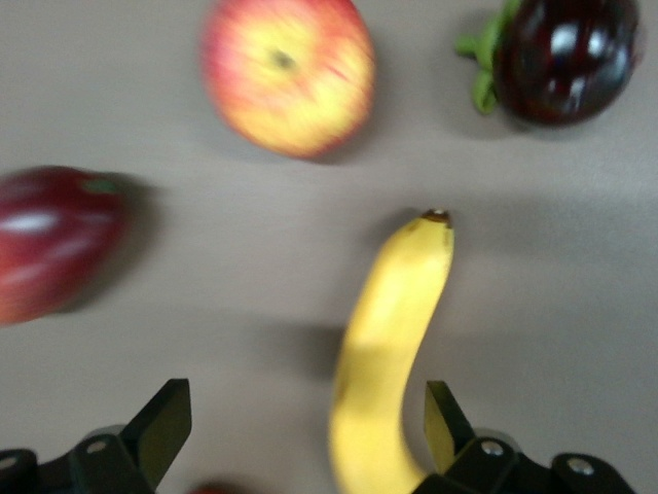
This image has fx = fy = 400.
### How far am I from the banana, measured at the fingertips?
About 2.7 inches.

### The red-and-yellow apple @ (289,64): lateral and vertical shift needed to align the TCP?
0.3 inches to the left and 5.3 inches up, roughly.

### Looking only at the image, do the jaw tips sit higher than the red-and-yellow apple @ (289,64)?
No.

